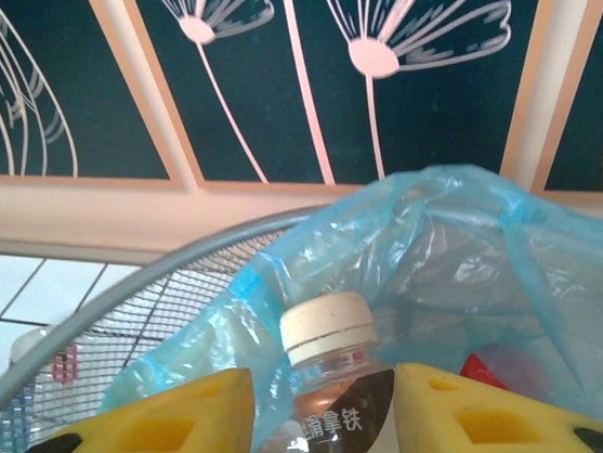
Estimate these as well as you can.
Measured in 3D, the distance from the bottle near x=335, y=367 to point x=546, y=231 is 85 millimeters.
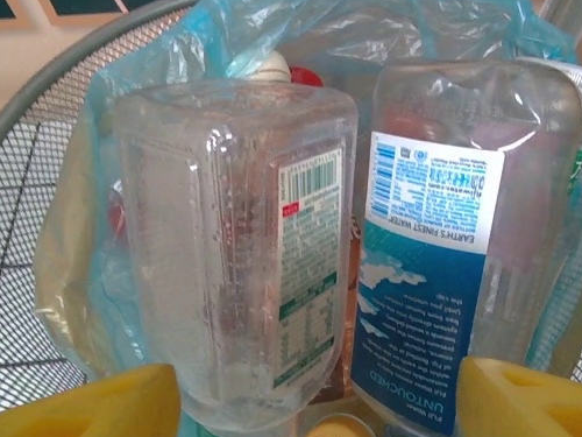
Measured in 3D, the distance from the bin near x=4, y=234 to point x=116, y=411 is 499 millimeters.
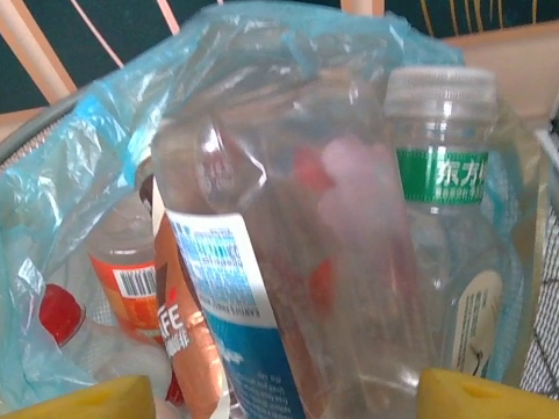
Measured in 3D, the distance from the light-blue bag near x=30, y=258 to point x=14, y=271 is 9 millimeters.
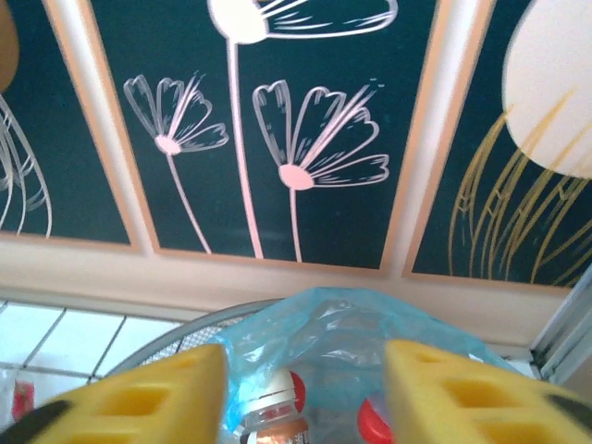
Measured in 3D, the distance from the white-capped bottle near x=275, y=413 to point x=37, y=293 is 577 millimeters.
